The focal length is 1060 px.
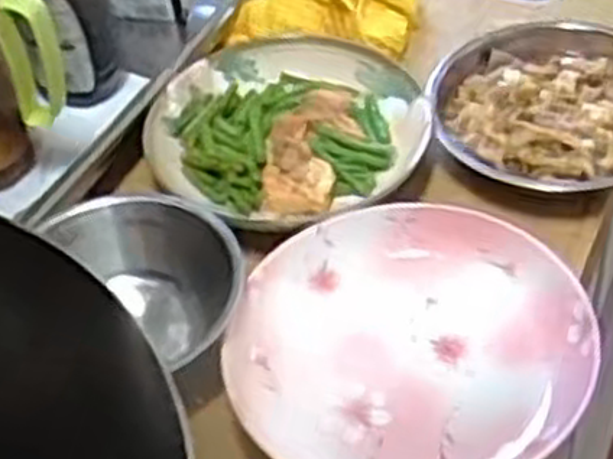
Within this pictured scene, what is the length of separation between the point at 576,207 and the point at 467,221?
93mm

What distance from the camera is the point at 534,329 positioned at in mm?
625

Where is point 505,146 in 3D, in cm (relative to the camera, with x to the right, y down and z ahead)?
(13.7, -5.7, 72.8)

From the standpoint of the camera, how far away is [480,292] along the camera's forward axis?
652 mm

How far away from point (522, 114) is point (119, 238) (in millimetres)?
292

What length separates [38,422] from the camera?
1.637ft

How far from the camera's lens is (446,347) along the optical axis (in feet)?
2.08

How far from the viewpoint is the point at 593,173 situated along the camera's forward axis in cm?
69.9

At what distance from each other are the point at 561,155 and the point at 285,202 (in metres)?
0.19

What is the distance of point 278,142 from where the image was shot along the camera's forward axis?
729 mm

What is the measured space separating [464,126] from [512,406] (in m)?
0.23

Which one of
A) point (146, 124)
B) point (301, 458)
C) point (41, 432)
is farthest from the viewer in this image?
point (146, 124)

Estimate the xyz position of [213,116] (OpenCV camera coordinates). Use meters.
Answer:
(-0.066, -0.081, 0.753)

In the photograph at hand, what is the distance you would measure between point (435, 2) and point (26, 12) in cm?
37.3

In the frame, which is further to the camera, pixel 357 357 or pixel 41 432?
pixel 357 357

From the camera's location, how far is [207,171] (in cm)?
73.5

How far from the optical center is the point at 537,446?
0.57 meters

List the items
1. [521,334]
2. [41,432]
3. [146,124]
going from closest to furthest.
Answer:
[41,432] < [521,334] < [146,124]

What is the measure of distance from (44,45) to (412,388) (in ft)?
0.99

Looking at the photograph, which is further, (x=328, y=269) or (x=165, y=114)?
(x=165, y=114)

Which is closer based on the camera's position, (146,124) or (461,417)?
(461,417)

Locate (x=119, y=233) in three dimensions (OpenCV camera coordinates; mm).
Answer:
(-118, 2, 676)

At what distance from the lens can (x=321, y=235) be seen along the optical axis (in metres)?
0.68
